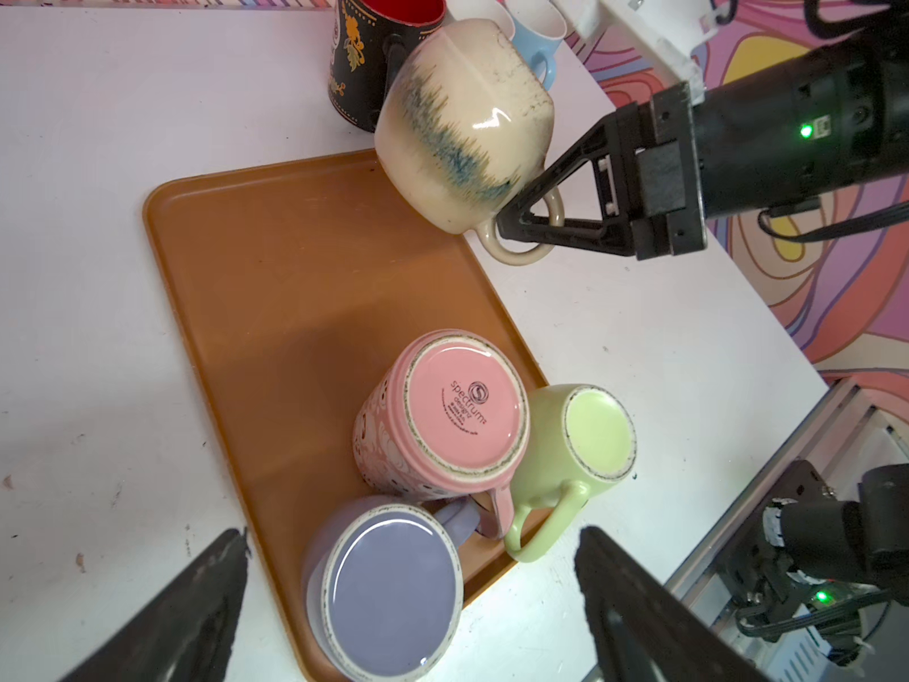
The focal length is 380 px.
[request] Which half of the frame is the worse place to drop a tool that must not touch the part of the brown tray at (287, 283), left or right?
[reply] left
[request] Does a band rising from the image's bottom edge touch the purple mug at (388, 595) before it touches the cream mug at (459, 119)?
[reply] yes
[request] From the camera's spot, on which side of the purple mug at (388, 595) should I tell someone to look for the green mug at (594, 431), left or right?
[reply] right
